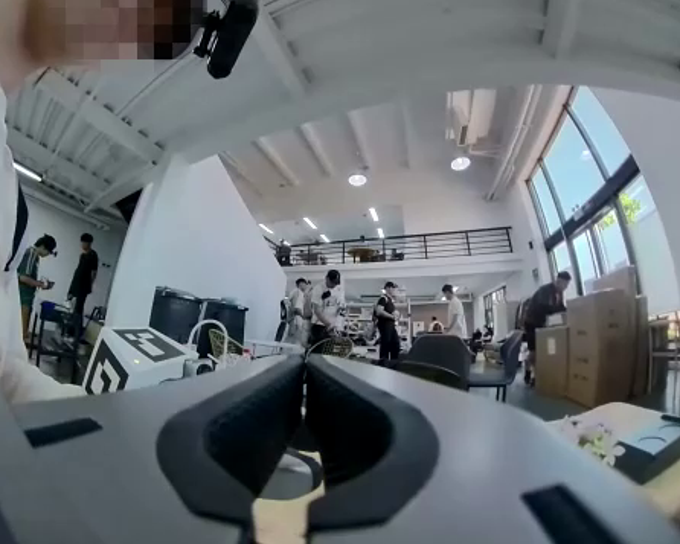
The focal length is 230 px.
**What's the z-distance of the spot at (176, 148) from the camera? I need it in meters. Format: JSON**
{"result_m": 1.84}

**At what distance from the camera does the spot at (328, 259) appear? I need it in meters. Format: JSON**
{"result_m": 7.76}

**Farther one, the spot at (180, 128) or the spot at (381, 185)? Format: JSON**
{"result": "spot at (381, 185)"}

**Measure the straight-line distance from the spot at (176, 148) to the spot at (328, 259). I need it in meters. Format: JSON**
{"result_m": 6.14}

